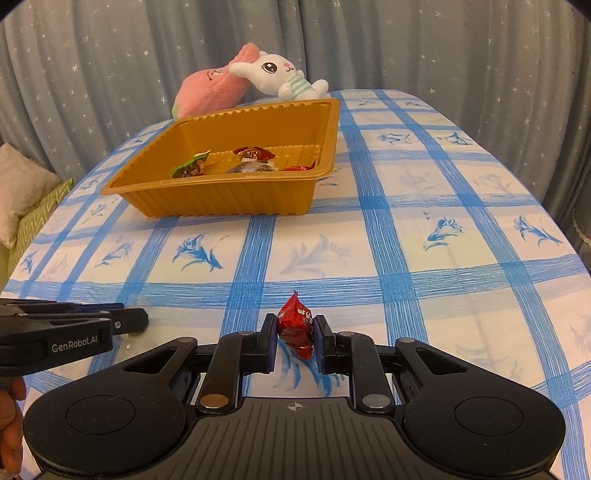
Prompt: Can you tell how much farther the camera is from the point at column 327, row 250 than from the foil-wrapped candy at column 295, row 326?
A. 11 cm B. 20 cm
Response: A

Prompt: Can you tell how much farther the camera is from the point at column 247, row 51 than from the point at column 260, row 470?
A. 86 cm B. 41 cm
Response: B

Prompt: Can you tell how much farther the camera is from the point at column 330, row 48 than from the point at column 422, row 263?
A. 38 cm B. 21 cm
Response: A

Prompt: Can you tell how much farther the camera is from the point at column 176, row 59 than from the point at column 237, row 281?
A. 26 cm B. 40 cm
Response: B

Prompt: What distance is there between the point at column 237, row 281 and the foil-wrapped candy at column 295, row 326?
A. 11 cm B. 16 cm
Response: A

Prompt: In three-dimensional space, how far apart are the point at column 247, row 51 and the point at column 422, row 263?
A. 53 cm B. 26 cm C. 18 cm D. 37 cm
Response: A

